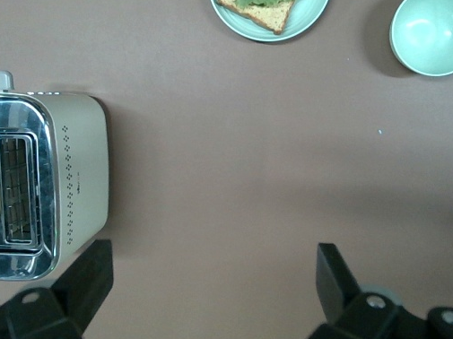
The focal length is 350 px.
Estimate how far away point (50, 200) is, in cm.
44.6
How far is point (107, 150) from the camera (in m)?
0.596
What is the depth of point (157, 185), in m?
0.616
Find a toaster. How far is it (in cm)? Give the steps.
Pixel: (43, 139)
Edge pixels: (27, 92), (27, 279)
Span in the image = 279 - 92 = 187 px
True span ≈ 24.9 cm
Depth = focal length * true span / span in the image = 350 * 24.9 / 187 = 46.6 cm
